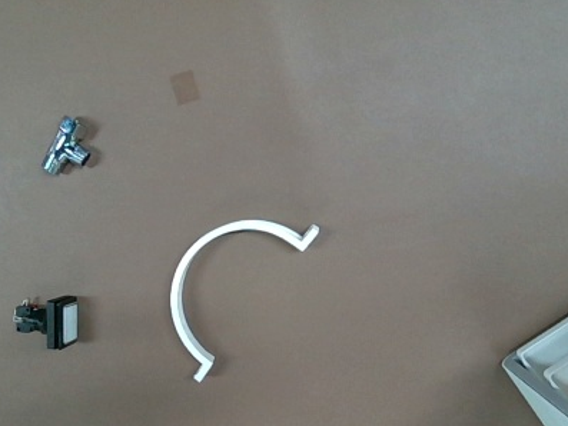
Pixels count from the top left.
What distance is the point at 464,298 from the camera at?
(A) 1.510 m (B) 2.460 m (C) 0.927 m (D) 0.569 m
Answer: (D) 0.569 m
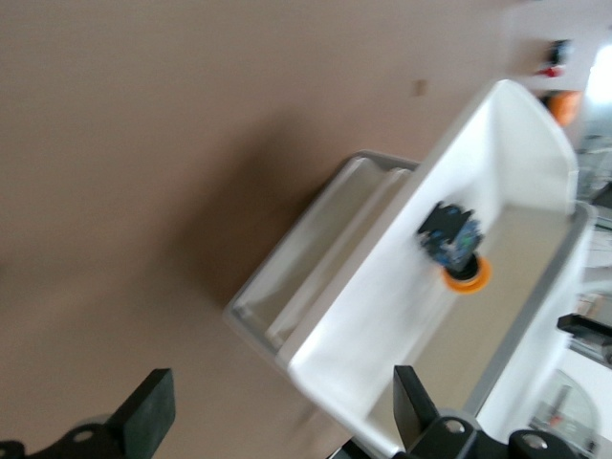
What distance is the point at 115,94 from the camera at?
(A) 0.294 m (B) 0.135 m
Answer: (A) 0.294 m
